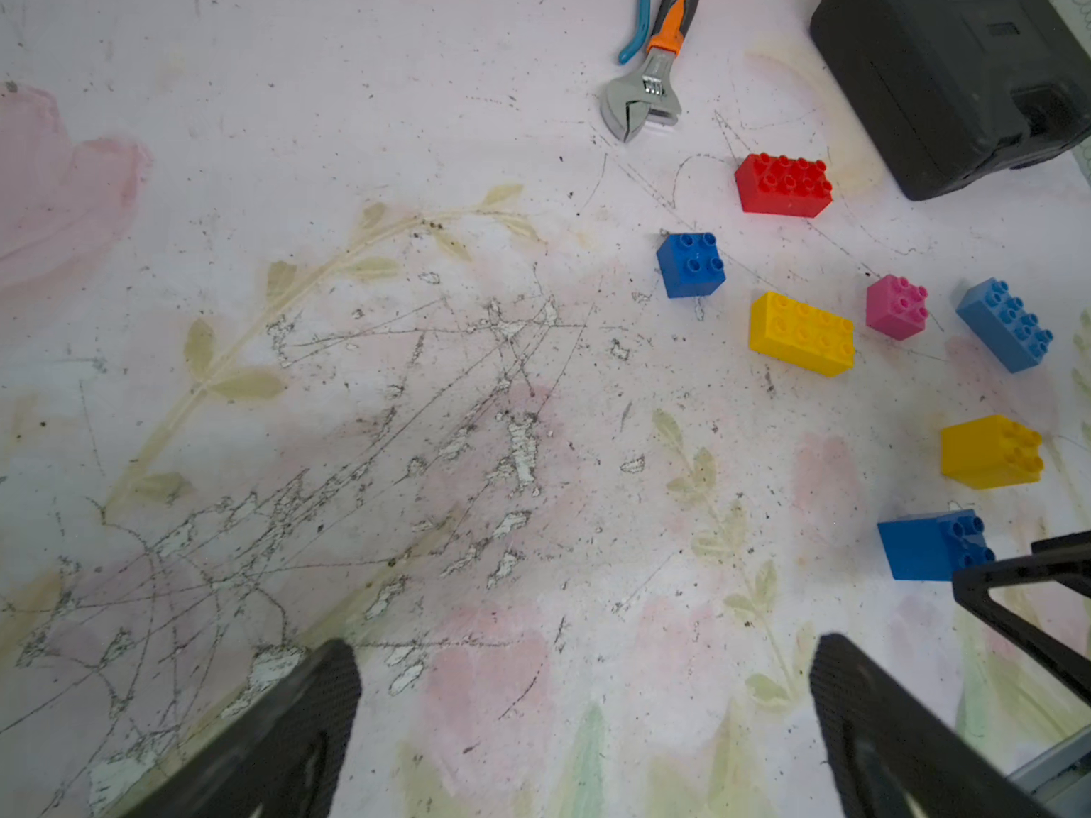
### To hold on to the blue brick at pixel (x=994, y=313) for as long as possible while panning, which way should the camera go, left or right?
Right

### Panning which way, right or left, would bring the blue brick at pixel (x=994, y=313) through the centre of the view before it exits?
Right

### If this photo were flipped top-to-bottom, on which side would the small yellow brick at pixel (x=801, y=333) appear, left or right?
Right

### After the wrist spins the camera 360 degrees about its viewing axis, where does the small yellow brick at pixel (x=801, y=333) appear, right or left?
Right

